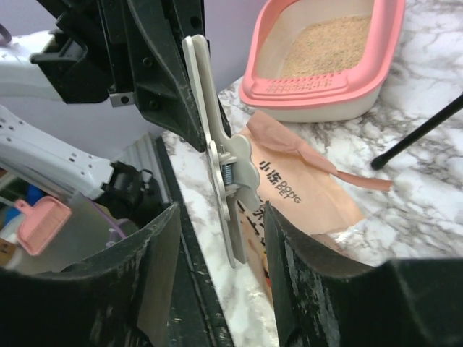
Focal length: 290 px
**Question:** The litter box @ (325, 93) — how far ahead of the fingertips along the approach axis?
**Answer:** Around 31.8 centimeters

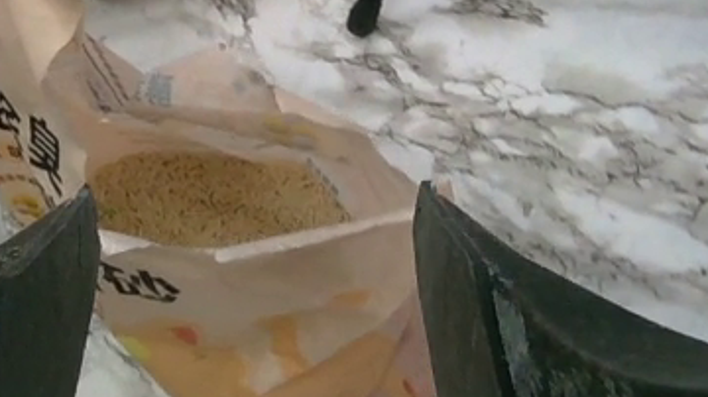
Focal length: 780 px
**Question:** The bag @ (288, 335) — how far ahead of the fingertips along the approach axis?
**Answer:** Around 3.9 centimeters

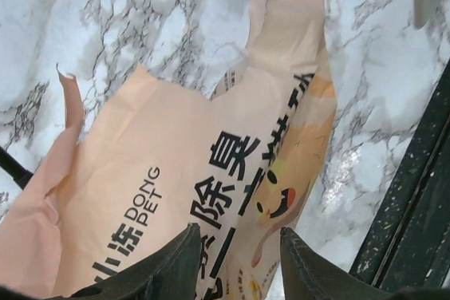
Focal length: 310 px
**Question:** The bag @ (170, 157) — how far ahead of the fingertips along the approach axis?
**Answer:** Around 4.2 centimeters

